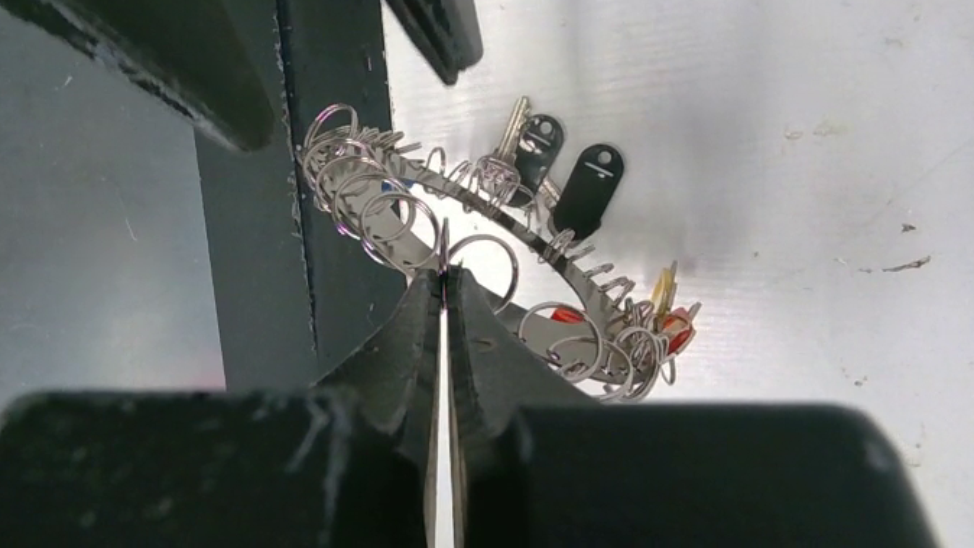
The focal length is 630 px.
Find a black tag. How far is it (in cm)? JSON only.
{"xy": [596, 175], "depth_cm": 30.0}
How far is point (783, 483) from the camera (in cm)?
3.0
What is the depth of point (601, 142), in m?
0.298
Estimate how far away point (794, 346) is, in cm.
28.3
